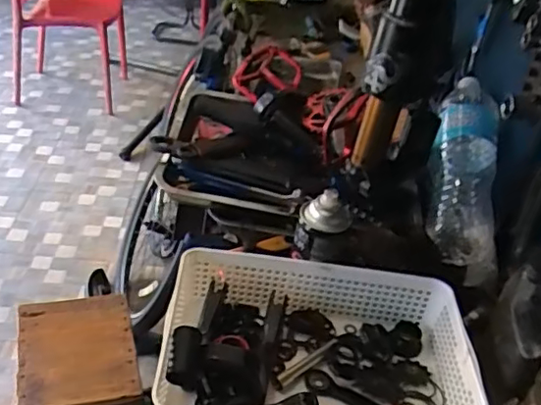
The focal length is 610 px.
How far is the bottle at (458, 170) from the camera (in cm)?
88.8
